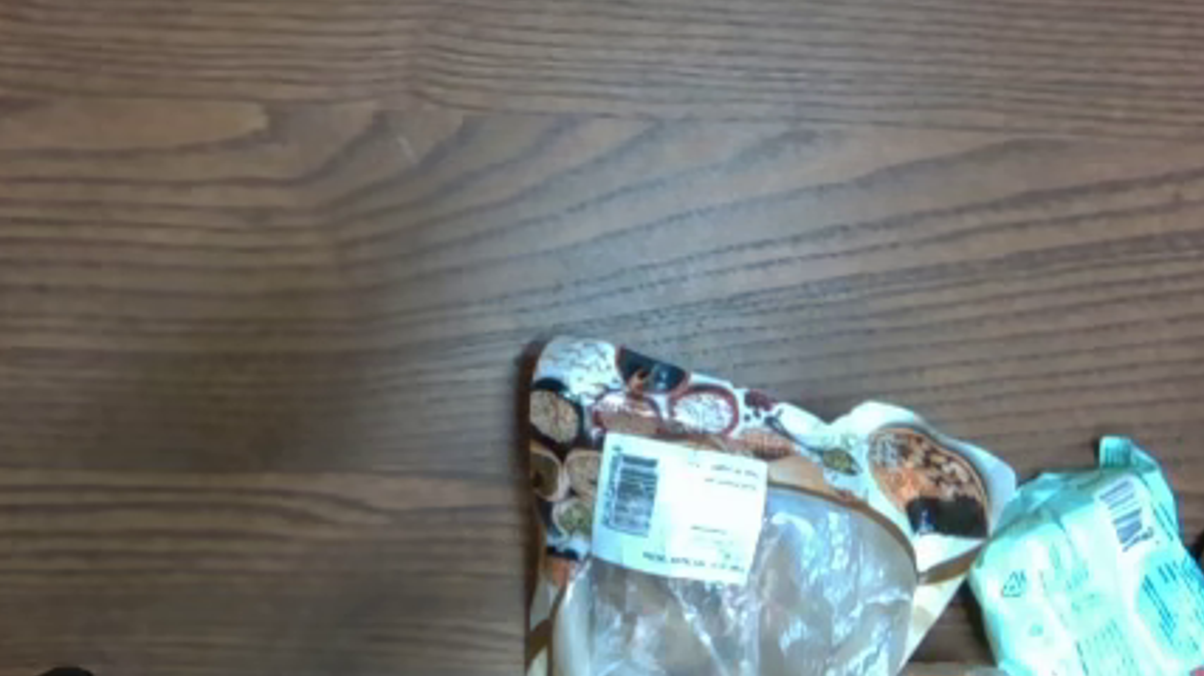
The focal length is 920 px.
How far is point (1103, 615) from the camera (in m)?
0.313
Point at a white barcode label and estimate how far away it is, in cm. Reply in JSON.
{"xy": [680, 497], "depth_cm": 27.0}
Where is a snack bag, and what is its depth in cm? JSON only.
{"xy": [1106, 621], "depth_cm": 31.3}
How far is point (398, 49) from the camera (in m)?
0.303
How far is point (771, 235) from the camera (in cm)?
31.7
